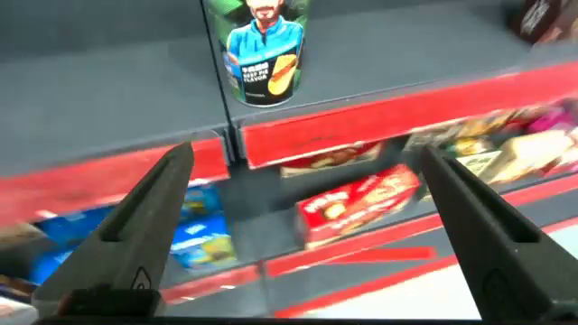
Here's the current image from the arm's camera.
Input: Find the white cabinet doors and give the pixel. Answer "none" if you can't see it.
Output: none
